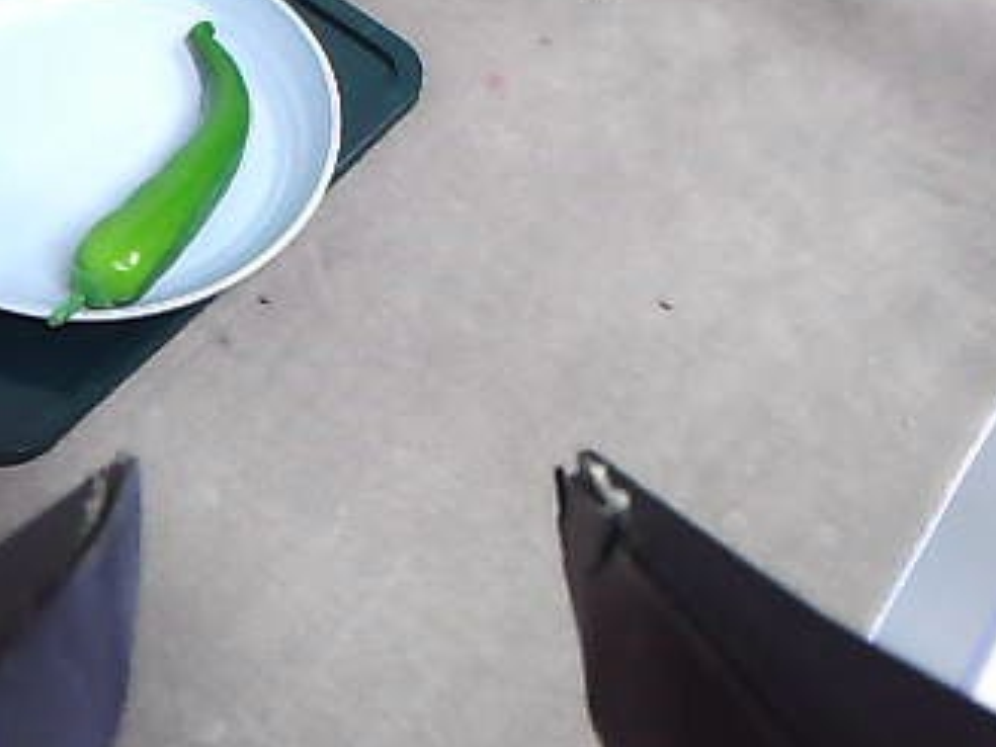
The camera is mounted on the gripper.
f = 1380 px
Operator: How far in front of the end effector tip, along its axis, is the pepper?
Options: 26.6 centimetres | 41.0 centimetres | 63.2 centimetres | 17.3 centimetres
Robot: 41.0 centimetres
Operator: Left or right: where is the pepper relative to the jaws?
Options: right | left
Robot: left
